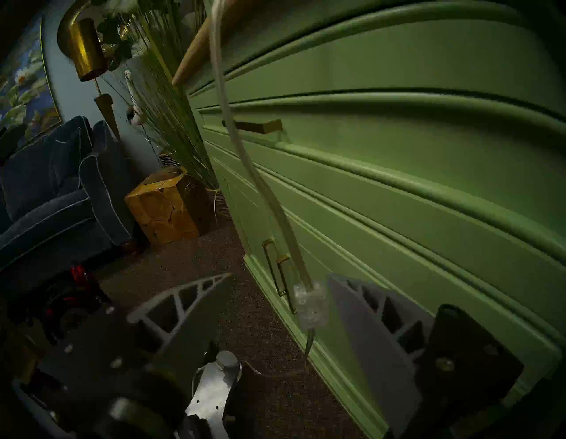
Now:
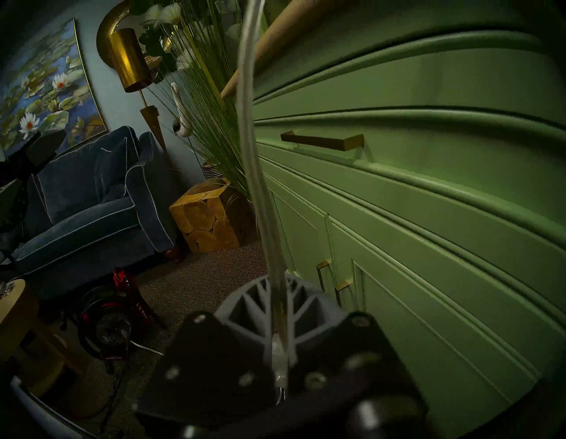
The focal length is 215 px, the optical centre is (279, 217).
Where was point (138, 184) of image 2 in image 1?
[92, 175]
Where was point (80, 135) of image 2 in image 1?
[36, 127]
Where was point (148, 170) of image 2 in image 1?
[102, 160]
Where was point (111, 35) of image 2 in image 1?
[71, 27]
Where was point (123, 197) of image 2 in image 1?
[77, 190]
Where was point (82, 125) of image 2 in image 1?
[38, 117]
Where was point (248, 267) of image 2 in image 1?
[208, 255]
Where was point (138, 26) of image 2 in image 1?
[97, 15]
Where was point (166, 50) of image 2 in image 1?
[123, 37]
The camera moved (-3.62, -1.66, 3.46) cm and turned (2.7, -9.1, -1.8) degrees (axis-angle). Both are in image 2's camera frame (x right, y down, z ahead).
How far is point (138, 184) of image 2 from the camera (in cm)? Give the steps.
In image 1: (92, 175)
Lens distortion: too large to triangulate
Estimated depth ≈ 114.5 cm
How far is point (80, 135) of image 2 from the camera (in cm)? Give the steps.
In image 1: (36, 127)
Lens distortion: too large to triangulate
Estimated depth ≈ 158.2 cm
